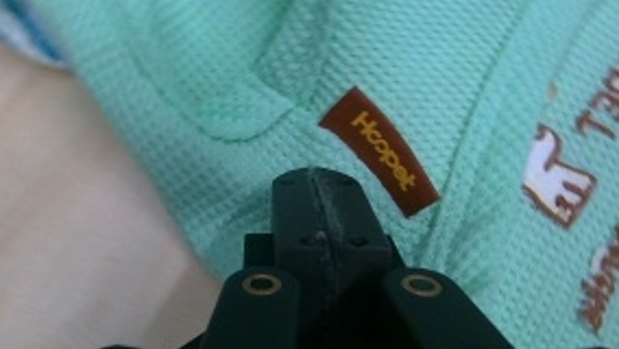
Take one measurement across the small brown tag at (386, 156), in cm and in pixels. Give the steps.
Physical size ~ 2.8 cm
Endpoints: (336, 102), (430, 203)
Apparent size = sqrt((430 - 336)**2 + (203 - 102)**2) = 138 px
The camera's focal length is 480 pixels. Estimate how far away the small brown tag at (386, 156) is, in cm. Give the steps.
Distance from the camera = focal length * physical size / apparent size = 480 * 2.8 / 138 = 9.7 cm
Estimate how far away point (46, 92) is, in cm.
12.8
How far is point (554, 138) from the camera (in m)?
0.099
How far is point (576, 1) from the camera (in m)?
0.112
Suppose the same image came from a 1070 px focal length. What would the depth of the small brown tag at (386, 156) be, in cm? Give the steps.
Distance from the camera = focal length * physical size / apparent size = 1070 * 2.8 / 138 = 21.7 cm
